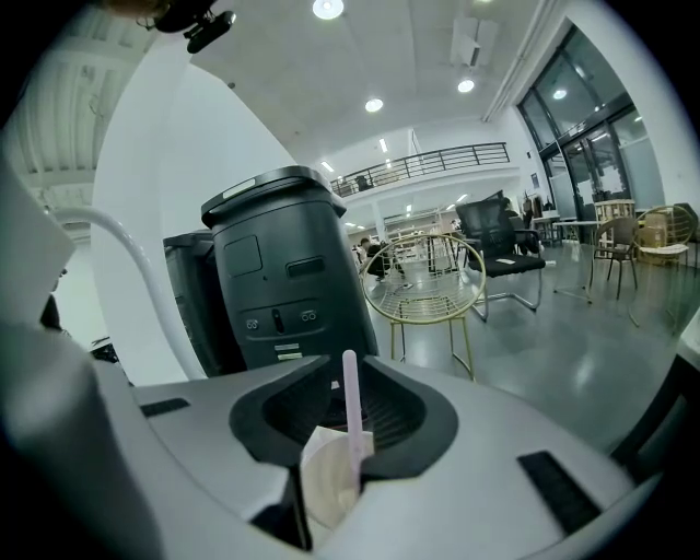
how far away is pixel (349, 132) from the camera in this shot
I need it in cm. 427.3 centimeters
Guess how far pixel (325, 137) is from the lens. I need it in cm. 438.9 centimeters
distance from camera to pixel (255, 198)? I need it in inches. 18.6 inches
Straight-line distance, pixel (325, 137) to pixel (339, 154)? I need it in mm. 759 millimeters
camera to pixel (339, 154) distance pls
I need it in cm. 490.0 centimeters
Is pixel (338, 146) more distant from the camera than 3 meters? Yes
